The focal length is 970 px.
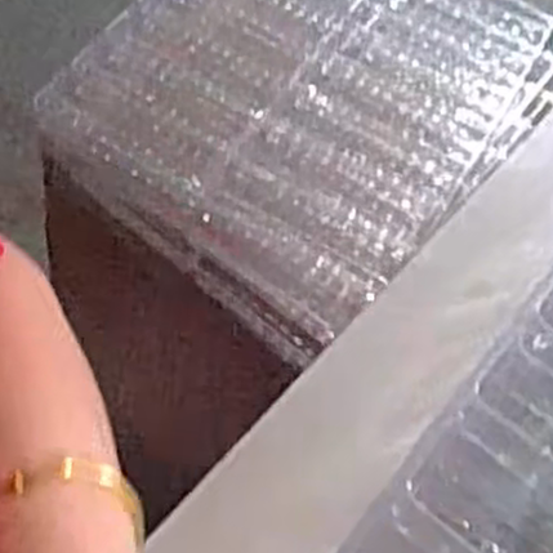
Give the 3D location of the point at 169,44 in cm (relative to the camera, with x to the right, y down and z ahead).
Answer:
(-10.3, -22.5, 91.6)

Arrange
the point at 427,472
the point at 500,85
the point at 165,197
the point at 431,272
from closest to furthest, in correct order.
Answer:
1. the point at 427,472
2. the point at 431,272
3. the point at 165,197
4. the point at 500,85

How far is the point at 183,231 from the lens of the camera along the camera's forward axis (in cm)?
84.0

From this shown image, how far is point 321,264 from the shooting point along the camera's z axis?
79.0 cm

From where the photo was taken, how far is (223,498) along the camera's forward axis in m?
0.488

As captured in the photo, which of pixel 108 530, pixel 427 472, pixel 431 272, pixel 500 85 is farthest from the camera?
pixel 500 85

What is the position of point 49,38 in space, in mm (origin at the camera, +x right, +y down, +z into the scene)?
(-195, -205, 804)

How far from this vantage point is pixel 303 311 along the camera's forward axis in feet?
2.689

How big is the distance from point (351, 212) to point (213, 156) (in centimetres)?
12.5

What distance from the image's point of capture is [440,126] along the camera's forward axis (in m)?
0.884

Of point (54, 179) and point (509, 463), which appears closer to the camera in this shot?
point (509, 463)

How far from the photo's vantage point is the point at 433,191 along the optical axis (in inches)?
33.09

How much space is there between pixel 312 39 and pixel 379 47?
0.066 metres

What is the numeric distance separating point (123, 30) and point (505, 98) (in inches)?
14.49

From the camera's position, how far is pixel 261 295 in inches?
32.98

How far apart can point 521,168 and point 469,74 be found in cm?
30.7

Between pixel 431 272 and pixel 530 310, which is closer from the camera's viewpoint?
pixel 530 310

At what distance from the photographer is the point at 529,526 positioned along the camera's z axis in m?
0.416

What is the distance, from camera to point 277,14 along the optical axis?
0.954m

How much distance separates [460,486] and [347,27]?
61.6cm

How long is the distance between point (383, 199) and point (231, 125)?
5.80 inches

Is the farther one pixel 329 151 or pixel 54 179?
pixel 54 179

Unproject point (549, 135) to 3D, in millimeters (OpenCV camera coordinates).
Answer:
(184, -97, 671)
